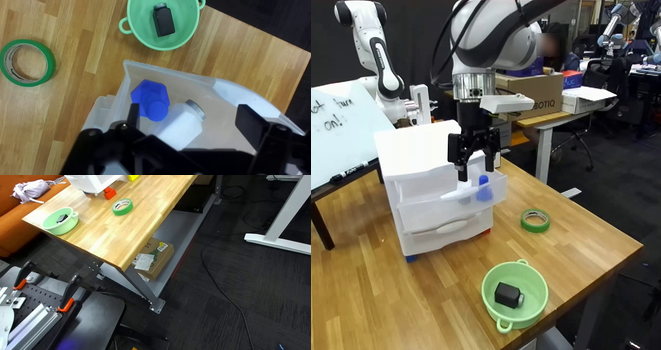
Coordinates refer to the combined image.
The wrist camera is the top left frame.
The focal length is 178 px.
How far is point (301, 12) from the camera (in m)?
1.385
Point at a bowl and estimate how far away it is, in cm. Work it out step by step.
Pixel: (185, 24)
Endpoints: (118, 25), (197, 25)
Size in pixels = 197 - 118 = 79 px
Actual size: about 17.2 cm
Depth = focal length * actual size / size in pixels = 178 * 17.2 / 79 = 38.8 cm
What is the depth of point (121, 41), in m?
0.425
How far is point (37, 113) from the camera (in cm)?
42.3
